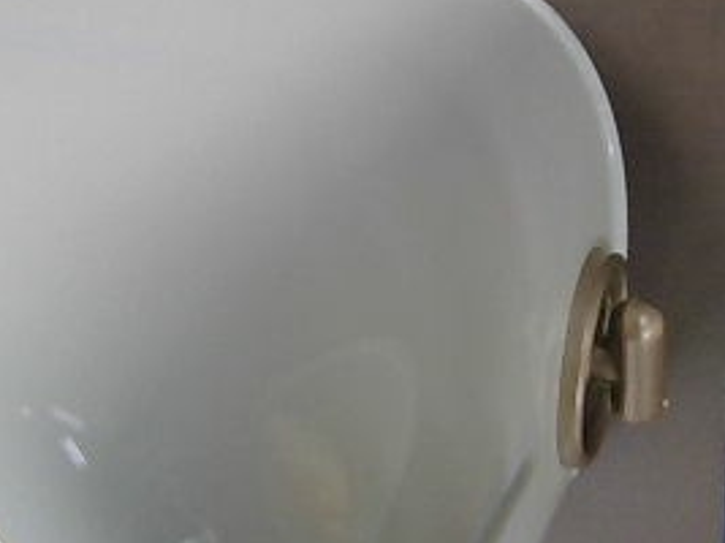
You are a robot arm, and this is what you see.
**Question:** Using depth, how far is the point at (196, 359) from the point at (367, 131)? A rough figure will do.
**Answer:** Best guess: 0.05 metres.

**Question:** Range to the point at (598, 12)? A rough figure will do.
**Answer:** It's 0.24 metres away.

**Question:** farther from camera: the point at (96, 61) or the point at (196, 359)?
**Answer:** That's the point at (96, 61).

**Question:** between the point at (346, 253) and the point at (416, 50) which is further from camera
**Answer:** The point at (416, 50) is the more distant one.

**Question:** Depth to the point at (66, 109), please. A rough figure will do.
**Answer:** I'd say 0.16 metres.

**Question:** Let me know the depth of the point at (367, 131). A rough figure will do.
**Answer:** That's 0.17 metres.

